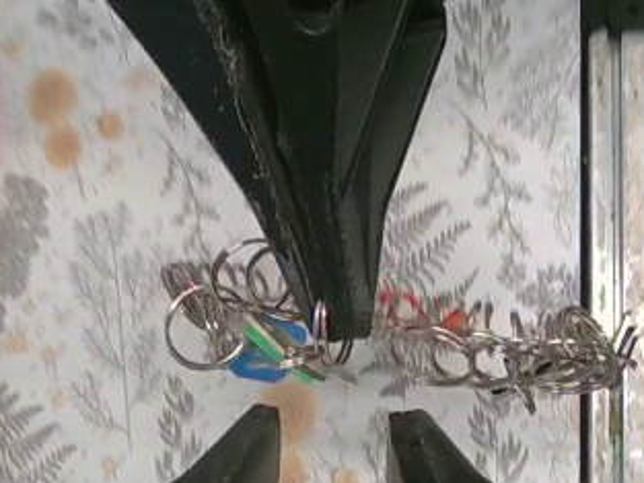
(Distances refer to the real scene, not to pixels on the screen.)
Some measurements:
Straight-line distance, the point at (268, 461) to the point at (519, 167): 40.3 cm.
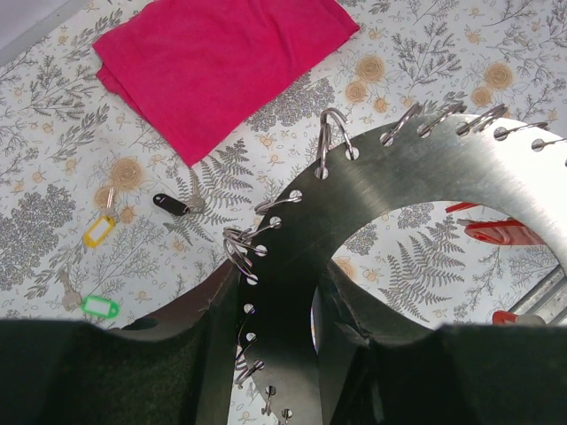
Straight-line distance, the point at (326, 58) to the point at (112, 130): 31.2 cm.
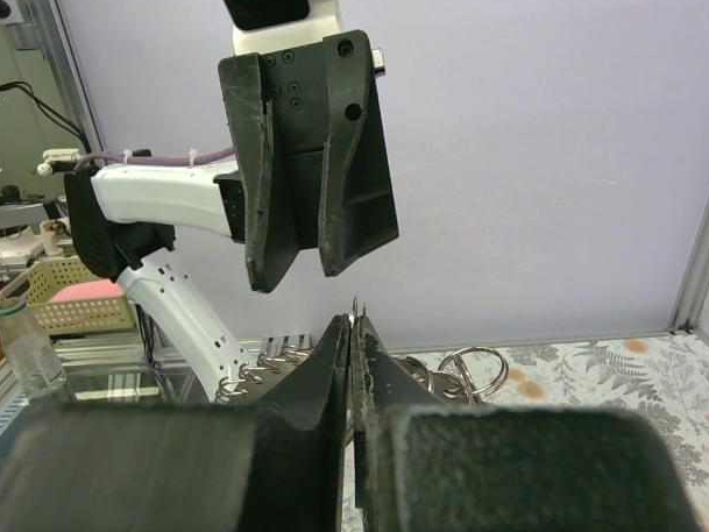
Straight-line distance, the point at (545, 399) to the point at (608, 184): 37.2 cm.
